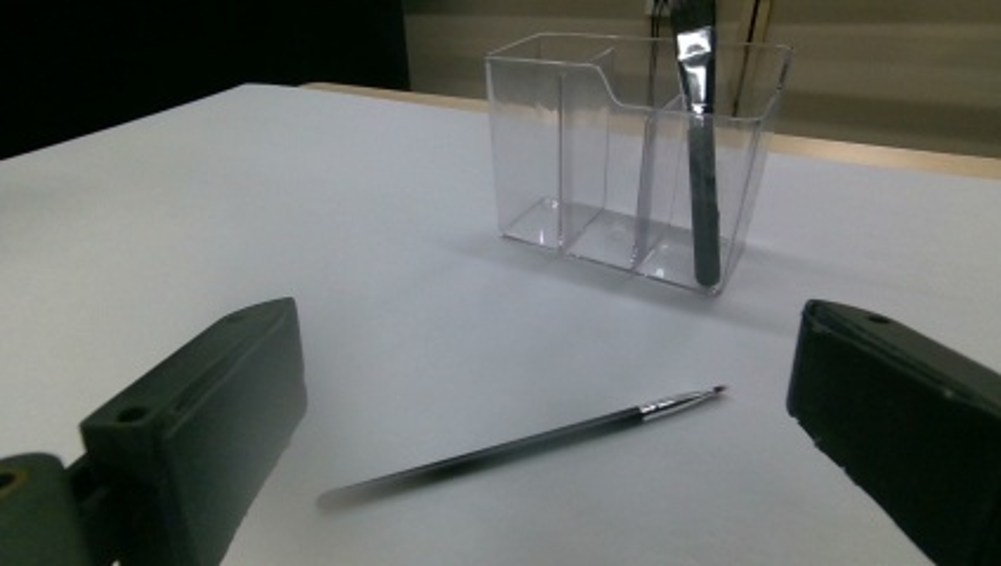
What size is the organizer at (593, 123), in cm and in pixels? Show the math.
Real span ≈ 12.5 cm
Edges: (492, 107), (757, 173)
Apparent span = √((757 - 492)² + (173 - 107)²) = 273 px
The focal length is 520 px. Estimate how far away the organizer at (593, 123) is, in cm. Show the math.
Depth = focal length × real span / apparent span = 520 × 12.5 / 273 = 23.8 cm
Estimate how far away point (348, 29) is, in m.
1.217
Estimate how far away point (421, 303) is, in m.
0.254
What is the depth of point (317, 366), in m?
0.223
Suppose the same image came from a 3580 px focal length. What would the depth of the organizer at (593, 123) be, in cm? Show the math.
Depth = focal length × real span / apparent span = 3580 × 12.5 / 273 = 163.9 cm
